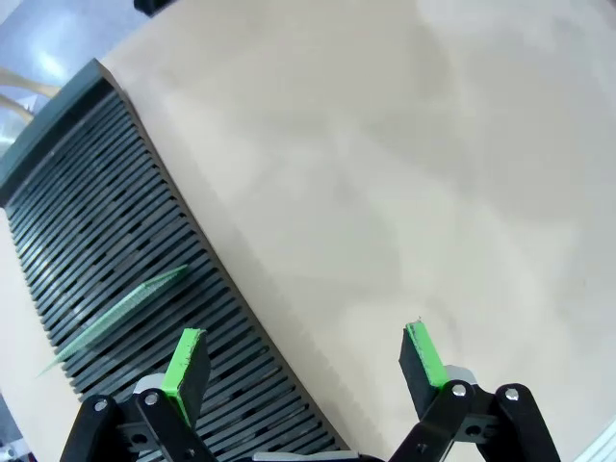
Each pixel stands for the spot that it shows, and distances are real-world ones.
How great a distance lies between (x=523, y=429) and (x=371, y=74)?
269 millimetres

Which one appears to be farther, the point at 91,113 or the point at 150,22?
the point at 150,22

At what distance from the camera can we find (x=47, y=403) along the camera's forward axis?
0.252 metres

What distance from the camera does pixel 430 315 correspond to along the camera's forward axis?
0.778ft

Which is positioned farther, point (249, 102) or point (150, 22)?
point (150, 22)

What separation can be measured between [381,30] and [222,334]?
284 mm

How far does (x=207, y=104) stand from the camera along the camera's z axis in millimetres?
277

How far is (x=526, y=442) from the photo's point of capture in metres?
0.069

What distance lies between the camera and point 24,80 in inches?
51.79

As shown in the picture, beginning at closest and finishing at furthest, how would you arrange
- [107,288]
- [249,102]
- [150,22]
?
1. [107,288]
2. [249,102]
3. [150,22]

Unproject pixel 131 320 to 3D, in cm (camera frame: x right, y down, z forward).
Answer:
(-13.4, 6.4, 23.8)

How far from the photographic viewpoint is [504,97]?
0.824 feet

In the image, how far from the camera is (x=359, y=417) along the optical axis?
0.762 ft

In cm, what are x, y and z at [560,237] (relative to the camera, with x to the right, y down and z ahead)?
(20.7, 0.1, 23.2)

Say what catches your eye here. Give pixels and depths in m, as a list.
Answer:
- PCB (120, 312): 0.234 m

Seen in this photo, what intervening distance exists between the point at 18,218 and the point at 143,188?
16.2 centimetres

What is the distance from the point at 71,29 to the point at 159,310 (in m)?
2.164

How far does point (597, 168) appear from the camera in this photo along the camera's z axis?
234mm
